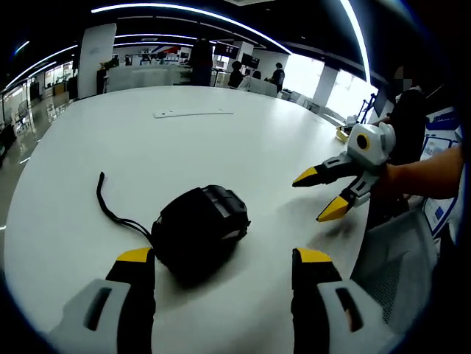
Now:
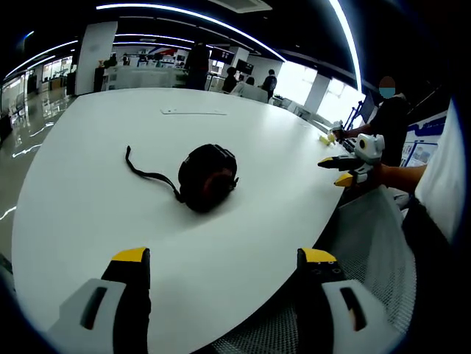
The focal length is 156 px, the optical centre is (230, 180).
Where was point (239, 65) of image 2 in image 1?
[244, 59]
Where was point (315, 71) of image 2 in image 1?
[322, 63]
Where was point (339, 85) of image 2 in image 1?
[348, 76]
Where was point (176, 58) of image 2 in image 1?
[180, 56]
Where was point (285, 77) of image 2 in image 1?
[292, 69]
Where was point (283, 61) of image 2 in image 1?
[289, 54]
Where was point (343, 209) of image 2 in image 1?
[372, 234]
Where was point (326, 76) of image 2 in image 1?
[334, 68]
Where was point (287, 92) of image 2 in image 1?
[294, 86]
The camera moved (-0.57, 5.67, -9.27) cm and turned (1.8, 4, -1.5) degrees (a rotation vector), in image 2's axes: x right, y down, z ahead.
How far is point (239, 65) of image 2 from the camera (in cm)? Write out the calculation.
Same point in image 1: (244, 59)
Lens distortion: too large to triangulate
Estimated depth ≈ 338.3 cm
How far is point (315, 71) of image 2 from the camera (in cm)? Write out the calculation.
Same point in image 1: (322, 63)
Lens distortion: too large to triangulate
Estimated depth ≈ 427.2 cm
